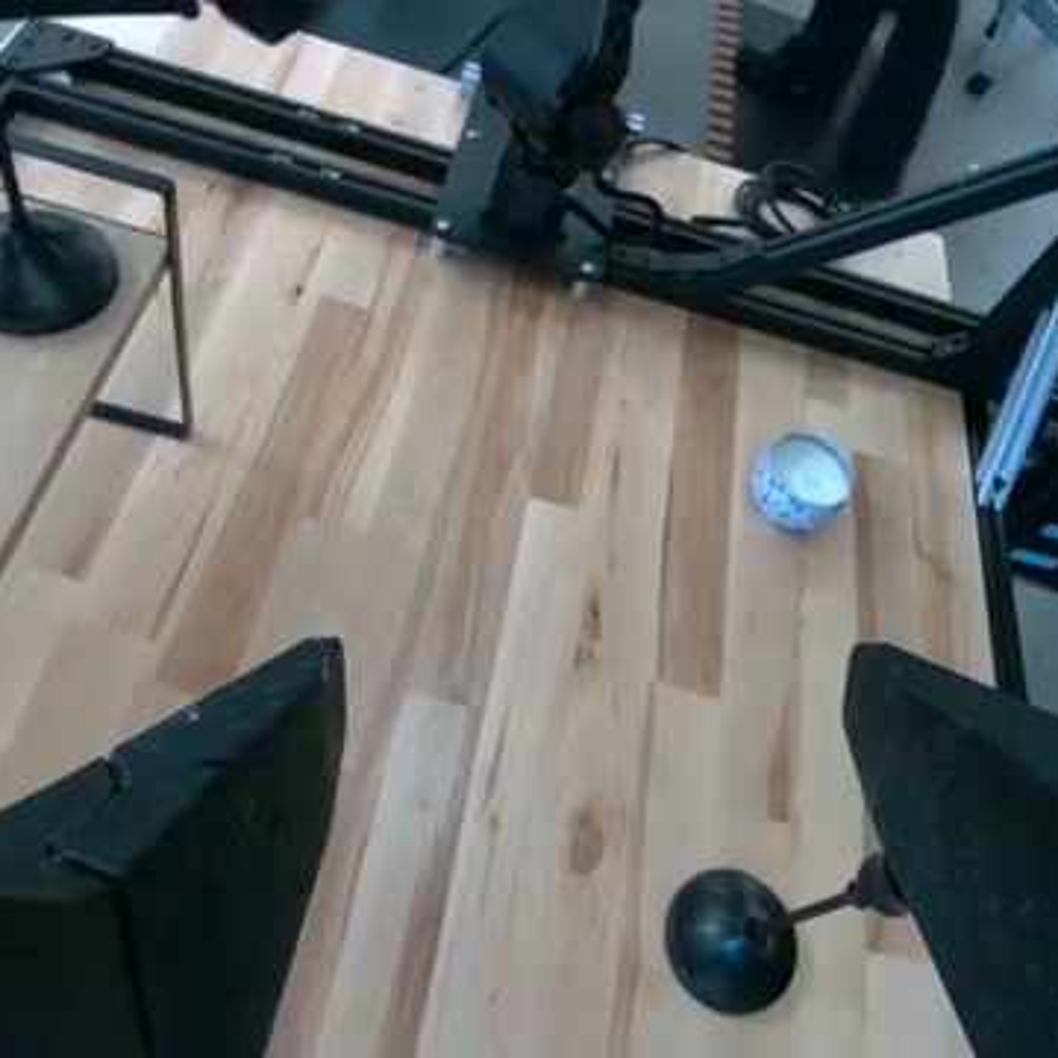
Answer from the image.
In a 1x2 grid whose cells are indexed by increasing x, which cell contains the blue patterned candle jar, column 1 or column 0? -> column 1
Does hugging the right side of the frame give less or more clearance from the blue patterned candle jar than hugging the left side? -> less
